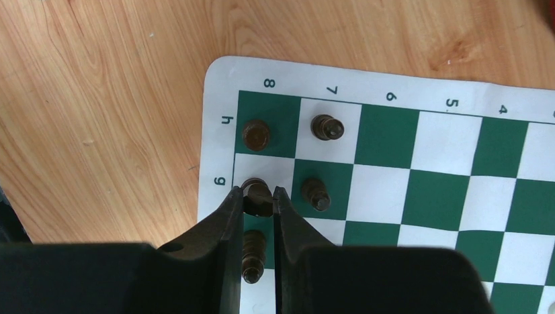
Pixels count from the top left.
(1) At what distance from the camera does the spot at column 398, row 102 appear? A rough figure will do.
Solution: About 0.18 m.
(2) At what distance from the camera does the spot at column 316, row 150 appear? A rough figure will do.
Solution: About 0.18 m.
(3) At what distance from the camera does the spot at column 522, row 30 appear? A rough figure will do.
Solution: About 0.18 m.
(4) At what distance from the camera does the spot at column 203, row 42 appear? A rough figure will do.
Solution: About 0.16 m.
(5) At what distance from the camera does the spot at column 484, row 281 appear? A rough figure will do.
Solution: About 0.20 m.
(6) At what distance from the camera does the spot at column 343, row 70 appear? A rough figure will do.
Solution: About 0.17 m.
